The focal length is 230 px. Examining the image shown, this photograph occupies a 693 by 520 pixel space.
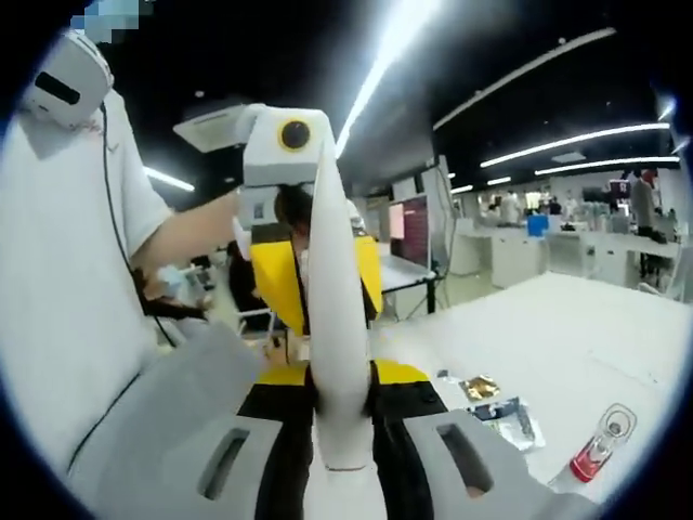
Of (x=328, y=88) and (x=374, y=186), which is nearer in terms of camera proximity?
(x=374, y=186)

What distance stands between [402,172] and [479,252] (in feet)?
9.88

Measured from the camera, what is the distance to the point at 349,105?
93.32 inches

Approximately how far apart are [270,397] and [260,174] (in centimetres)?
15.2

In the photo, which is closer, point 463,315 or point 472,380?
point 472,380

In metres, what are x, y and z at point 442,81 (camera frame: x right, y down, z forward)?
(1.217, -2.193, 1.972)

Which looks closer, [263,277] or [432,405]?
[432,405]

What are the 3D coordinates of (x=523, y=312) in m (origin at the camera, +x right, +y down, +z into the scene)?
(0.549, 0.156, 0.526)

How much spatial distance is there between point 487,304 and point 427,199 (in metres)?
0.40

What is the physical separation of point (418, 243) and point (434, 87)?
2.73 m

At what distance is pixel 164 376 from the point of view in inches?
7.29

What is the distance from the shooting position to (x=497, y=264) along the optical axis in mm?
2503

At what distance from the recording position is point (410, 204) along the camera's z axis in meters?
0.73

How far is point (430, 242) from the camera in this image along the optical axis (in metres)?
0.63

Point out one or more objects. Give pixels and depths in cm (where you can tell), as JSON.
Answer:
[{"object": "red-labelled bottle", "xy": [593, 450]}, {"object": "tube", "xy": [337, 293], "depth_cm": 8.1}]

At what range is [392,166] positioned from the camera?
675 millimetres

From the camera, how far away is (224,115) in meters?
1.86

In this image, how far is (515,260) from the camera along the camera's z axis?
2109 millimetres
